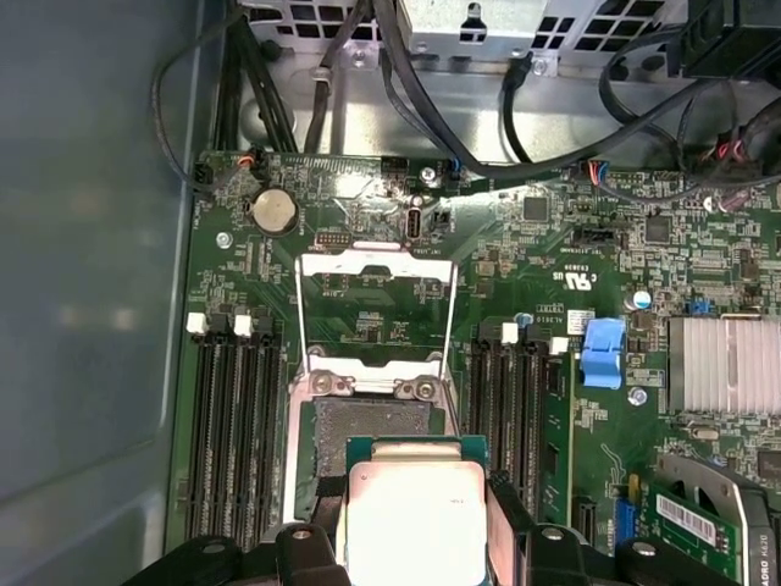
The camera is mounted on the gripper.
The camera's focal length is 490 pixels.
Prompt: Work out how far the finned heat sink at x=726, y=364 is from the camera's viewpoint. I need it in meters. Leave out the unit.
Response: 0.209

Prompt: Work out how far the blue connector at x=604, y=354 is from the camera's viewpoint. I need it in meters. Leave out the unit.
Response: 0.218

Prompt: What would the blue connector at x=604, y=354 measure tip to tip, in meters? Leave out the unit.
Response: 0.031

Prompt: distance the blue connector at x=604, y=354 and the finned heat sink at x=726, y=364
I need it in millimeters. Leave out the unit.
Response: 51

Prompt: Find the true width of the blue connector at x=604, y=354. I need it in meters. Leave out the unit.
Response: 0.018

